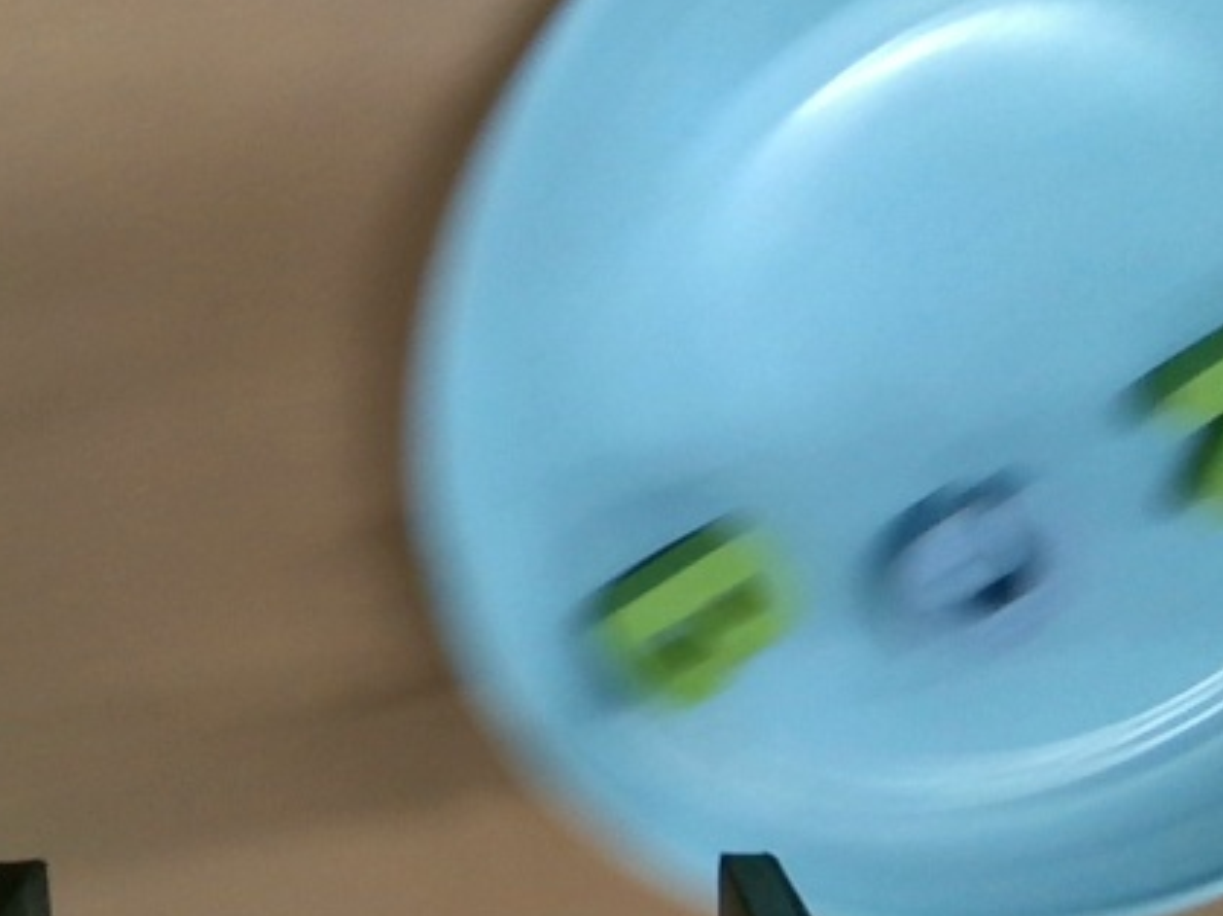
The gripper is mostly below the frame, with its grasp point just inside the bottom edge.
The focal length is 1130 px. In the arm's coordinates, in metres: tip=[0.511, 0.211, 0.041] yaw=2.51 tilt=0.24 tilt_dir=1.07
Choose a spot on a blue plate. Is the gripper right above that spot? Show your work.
Blue plate: at (903, 476)
Where the gripper would land: (389, 701)
Offset right in the picture ≈ 0.089 m
Offset up in the picture ≈ 0.044 m
Picture right, in the arm's axes = (cos(yaw), sin(yaw)) = (cos(2.51), sin(2.51)) = (-0.807, 0.590)
Picture up, in the arm's axes = (-sin(yaw), cos(yaw)) = (-0.590, -0.807)
Move = offset right × picture right + offset up × picture up = 0.089 × (-0.807, 0.590) + 0.044 × (-0.590, -0.807) = (-0.098, 0.017) m
Goal = tip + move = (0.511, 0.211) + (-0.098, 0.017) = (0.413, 0.228) m
Length of the move = √((-0.098)² + 0.017²) = 0.099 m
Lined up (within 0.02 m)? 0.099 ≥ 0.02, so no
